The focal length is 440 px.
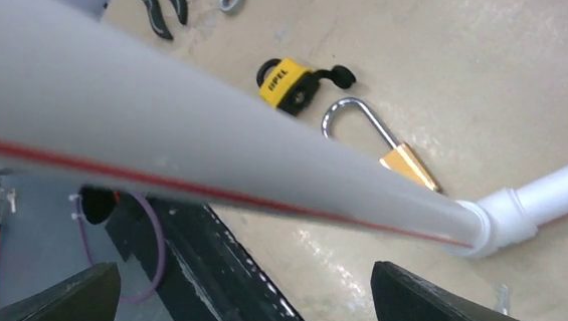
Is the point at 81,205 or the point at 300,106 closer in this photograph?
the point at 300,106

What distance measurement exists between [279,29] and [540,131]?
25.2 centimetres

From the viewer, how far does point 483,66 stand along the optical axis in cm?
32.9

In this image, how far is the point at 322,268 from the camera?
0.360 meters

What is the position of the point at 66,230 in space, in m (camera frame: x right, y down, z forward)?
(-0.302, 0.096, 0.577)

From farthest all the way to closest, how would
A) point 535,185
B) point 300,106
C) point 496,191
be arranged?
point 300,106 > point 496,191 > point 535,185

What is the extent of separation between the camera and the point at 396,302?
4.78 inches

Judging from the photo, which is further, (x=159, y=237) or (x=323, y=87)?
(x=159, y=237)

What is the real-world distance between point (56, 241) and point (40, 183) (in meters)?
0.115

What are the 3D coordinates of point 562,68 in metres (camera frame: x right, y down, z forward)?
(0.179, -0.059, 0.301)

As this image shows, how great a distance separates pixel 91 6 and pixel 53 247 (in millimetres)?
391

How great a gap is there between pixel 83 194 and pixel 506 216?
49.8cm

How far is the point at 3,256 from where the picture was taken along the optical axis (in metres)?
0.668

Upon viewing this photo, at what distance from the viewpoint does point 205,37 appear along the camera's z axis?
0.509 meters

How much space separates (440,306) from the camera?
0.331 ft

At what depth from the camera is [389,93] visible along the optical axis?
364 mm

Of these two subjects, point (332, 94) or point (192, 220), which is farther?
point (192, 220)

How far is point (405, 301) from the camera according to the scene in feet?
0.376

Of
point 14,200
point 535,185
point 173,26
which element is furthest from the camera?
point 14,200

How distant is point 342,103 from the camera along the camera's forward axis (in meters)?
0.384

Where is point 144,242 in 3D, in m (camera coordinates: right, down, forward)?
(-0.160, 0.093, 0.481)

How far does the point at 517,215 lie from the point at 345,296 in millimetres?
140

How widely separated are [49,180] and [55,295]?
610 millimetres
